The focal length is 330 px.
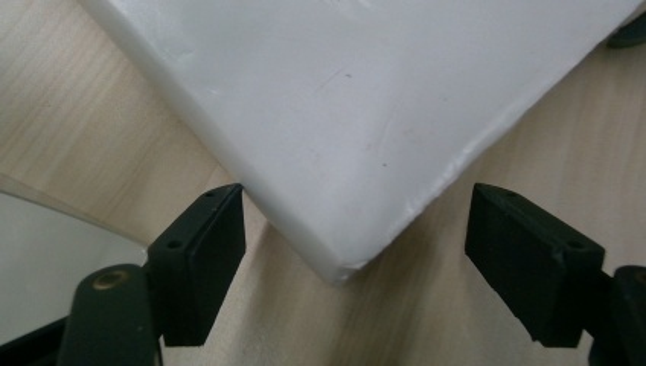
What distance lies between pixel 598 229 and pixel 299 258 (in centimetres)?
10.6

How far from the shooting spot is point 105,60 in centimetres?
14.6

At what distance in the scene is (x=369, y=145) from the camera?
0.088 meters

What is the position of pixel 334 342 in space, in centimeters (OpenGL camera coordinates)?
(0.4, -5.3, -10.9)

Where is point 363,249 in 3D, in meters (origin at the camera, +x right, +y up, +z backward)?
(0.010, -0.017, -0.084)

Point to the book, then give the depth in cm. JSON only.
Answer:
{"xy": [366, 115], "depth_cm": 9.0}

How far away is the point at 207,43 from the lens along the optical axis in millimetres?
95

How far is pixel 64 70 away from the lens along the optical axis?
146mm

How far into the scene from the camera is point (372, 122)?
3.51 inches

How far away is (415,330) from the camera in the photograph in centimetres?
10.9

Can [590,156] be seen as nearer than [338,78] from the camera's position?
No

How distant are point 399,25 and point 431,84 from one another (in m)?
0.019

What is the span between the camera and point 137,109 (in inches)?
5.43

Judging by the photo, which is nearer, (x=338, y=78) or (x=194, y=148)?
(x=338, y=78)

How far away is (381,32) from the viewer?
92mm

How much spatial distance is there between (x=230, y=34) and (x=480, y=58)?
0.071m

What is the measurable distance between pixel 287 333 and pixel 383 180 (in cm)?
6.3

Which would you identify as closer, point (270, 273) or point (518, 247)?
point (518, 247)
